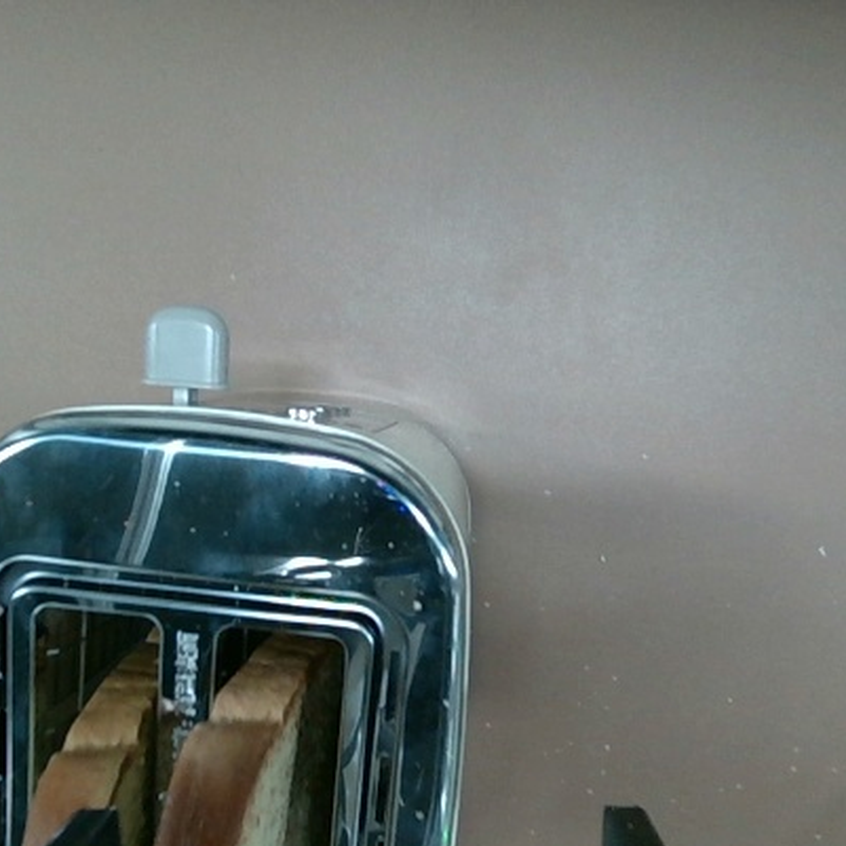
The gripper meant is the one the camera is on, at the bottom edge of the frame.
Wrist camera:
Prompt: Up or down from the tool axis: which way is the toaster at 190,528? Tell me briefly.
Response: Go up.

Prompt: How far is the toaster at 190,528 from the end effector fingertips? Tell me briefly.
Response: The toaster at 190,528 is 95 millimetres away.

